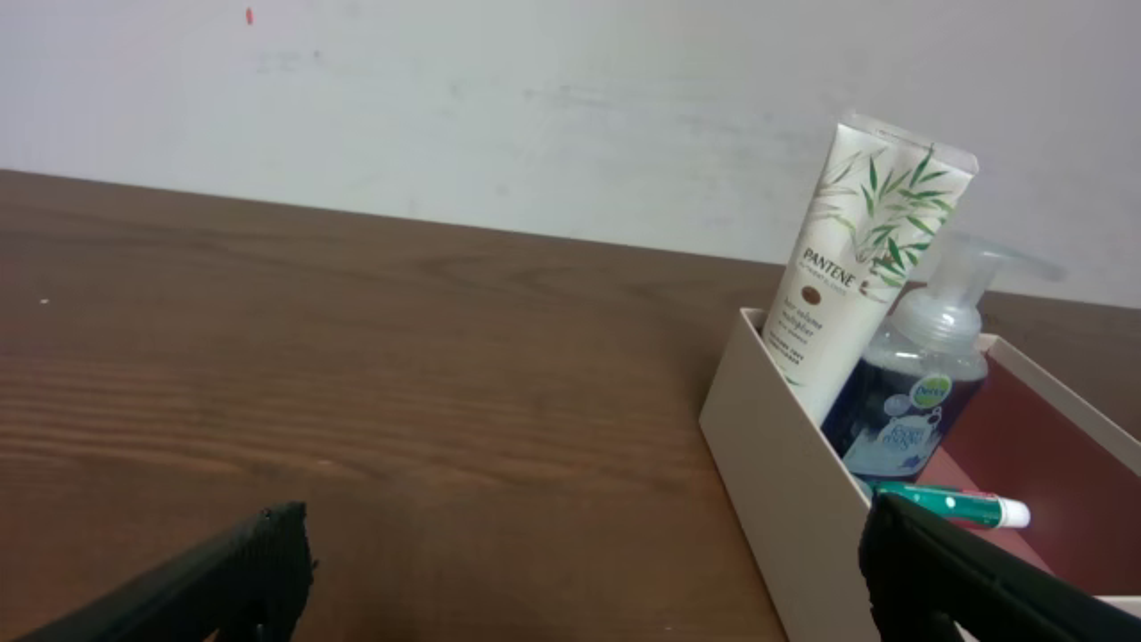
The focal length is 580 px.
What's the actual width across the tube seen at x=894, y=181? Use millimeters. Maybe 56mm.
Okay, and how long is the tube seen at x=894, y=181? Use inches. It's 5.1in long.
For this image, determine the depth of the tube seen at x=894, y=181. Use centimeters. Roughly 26.2cm.
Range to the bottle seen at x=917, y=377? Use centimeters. That's 31.7cm.
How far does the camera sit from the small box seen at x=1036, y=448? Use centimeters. Estimated at 34.8cm.
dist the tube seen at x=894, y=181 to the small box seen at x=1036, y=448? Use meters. About 0.213m apart.
